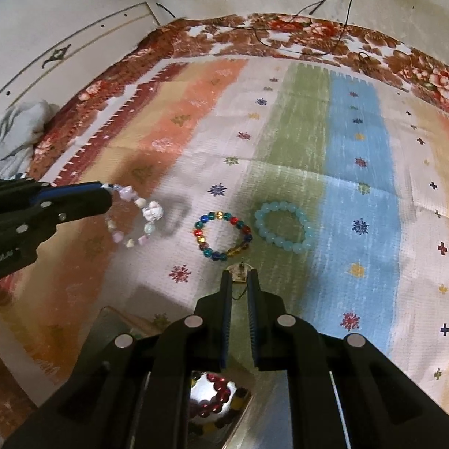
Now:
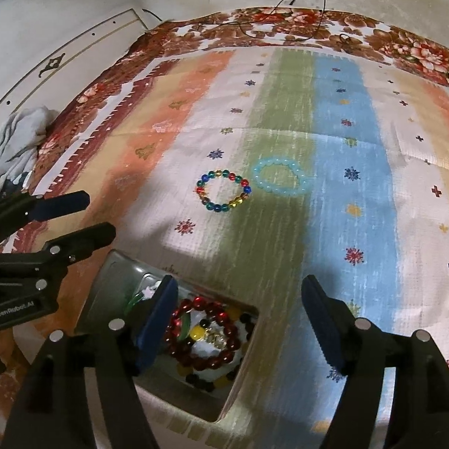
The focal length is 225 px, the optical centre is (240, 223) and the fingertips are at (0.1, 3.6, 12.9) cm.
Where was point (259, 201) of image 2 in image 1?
[259, 253]
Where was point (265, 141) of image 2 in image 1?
[272, 180]
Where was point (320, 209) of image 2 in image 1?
[322, 269]
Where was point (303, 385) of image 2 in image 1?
[282, 438]
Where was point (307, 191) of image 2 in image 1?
[312, 246]
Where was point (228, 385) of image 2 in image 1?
[217, 432]
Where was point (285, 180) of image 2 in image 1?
[289, 230]
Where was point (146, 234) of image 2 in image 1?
[138, 277]
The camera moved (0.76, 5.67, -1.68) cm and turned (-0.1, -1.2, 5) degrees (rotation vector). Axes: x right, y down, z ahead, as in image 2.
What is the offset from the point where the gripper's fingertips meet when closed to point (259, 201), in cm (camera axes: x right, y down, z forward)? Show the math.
Match in image 1: (259, 253)
Lens distortion: small
Corrected for the turn = (259, 253) rotated by (0.1, 1.2, -5) degrees = (266, 251)
Parallax in y = 251 - 201 = 50 px
Pixels from centre = 251 - 223 = 28 px
Depth = (focal length * move down - pixels from centre * move ahead) / parallax = (225 * 5.67 - 28 * (-1.68)) / 50 = (1275.75 - (-47.04)) / 50 = 1322.79 / 50 = 26.5 cm
Right of the camera = (x - centre x) * depth / focal length = (259 - 240) * 26.5 / 225 = 2.2 cm
Down from the camera = (y - centre y) * depth / focal length = (201 - 223) * 26.5 / 225 = -2.6 cm
From the fingertips = (right, down, depth) - fingertips = (2.2, -2.6, 26.5) - (0.1, 3.6, 12.9) = (2.1, -6.2, 13.6) cm
If I closed now, would that point be between the fingertips? no
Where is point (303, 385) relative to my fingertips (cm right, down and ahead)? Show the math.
Match in image 1: (282, 438)
Lens distortion: too large to triangulate
Depth: about 15.8 cm
Right of the camera: about 5.6 cm
Down from the camera: about 14.6 cm
From the fingertips = (right, down, depth) - fingertips = (5.6, 14.6, 15.8) - (0.1, 3.6, 12.9) = (5.5, 11.0, 2.9) cm
If I closed now, would that point be between the fingertips? no
